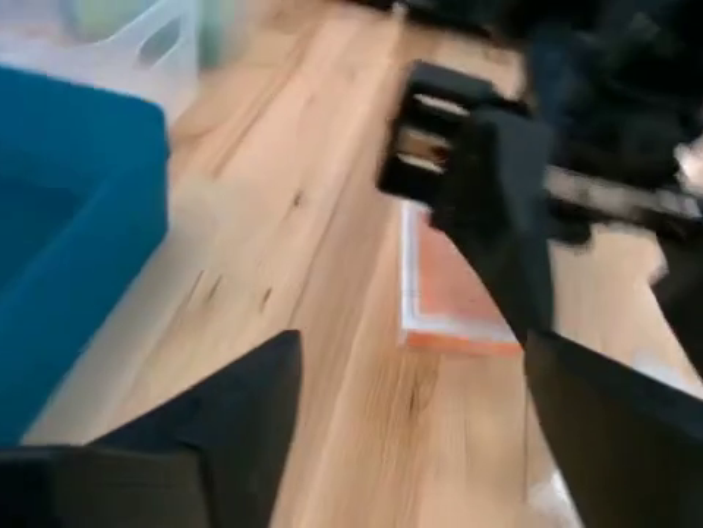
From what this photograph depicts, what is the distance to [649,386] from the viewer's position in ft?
0.239

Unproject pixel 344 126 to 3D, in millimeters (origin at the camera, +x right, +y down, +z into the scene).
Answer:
(-4, -103, 359)

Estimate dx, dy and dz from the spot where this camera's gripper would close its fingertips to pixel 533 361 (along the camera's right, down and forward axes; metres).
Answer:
(0.023, 0.001, -0.008)

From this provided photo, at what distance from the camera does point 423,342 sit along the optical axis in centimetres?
23.4

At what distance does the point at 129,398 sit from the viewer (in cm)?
20.6

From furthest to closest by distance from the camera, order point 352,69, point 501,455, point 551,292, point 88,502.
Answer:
point 352,69 > point 501,455 > point 551,292 > point 88,502

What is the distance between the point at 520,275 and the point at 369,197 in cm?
17.4

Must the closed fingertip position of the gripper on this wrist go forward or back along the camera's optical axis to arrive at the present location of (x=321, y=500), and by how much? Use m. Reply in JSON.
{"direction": "forward", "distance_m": 0.079}

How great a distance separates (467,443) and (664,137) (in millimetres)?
150

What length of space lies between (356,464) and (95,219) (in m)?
0.144

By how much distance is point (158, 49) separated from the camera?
0.289 m

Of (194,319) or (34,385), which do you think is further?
(194,319)

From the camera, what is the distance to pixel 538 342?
0.323 ft

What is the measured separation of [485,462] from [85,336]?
184 mm

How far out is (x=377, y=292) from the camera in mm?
259

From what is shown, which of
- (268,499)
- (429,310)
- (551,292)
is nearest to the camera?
(268,499)

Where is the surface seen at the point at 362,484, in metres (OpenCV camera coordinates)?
(0.005, 0.090, 0.192)

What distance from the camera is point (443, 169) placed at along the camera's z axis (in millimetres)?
185

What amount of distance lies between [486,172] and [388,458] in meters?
0.124

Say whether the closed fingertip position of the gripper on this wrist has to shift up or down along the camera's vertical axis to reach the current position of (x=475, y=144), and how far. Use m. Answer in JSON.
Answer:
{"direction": "up", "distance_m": 0.062}

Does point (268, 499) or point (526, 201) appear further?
point (526, 201)

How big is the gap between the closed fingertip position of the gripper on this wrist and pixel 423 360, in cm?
13.0

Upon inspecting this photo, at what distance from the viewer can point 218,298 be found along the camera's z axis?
245mm

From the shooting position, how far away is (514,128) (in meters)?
0.158

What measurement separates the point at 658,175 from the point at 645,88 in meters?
0.034

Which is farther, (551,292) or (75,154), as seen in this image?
(75,154)

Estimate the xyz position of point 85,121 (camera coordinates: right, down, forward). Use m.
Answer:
(-0.129, -0.070, 0.238)
